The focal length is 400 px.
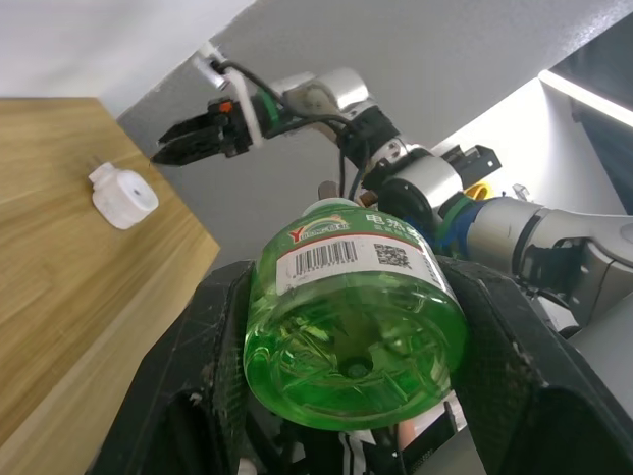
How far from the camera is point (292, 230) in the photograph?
8.3 centimetres

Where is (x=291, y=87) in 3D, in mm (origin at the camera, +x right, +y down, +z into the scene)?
(-26, -156, 414)

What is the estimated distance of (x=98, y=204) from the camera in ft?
1.458

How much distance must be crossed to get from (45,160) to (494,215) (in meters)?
0.457

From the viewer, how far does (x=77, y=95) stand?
546mm

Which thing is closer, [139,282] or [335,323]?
[335,323]

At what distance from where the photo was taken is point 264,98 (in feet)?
1.313

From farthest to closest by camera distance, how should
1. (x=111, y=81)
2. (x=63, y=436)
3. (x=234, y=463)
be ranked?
1. (x=111, y=81)
2. (x=63, y=436)
3. (x=234, y=463)

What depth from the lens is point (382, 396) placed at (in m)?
0.083

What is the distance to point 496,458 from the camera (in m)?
0.066

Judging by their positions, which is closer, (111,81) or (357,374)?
(357,374)

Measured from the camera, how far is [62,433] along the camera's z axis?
27.5 centimetres

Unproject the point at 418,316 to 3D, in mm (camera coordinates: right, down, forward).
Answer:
(18, 14, 70)

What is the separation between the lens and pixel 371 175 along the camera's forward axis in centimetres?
39.3

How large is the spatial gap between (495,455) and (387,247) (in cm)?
3.9

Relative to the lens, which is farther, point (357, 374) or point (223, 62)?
point (223, 62)

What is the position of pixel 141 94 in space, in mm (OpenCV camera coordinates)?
(-308, -252, 698)

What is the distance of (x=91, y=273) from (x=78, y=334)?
75 millimetres

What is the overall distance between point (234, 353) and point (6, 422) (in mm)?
283

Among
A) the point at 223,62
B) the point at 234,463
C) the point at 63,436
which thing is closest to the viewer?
the point at 234,463

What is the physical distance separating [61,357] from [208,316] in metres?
0.312

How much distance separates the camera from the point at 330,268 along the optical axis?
0.224ft

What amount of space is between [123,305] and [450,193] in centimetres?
33.0
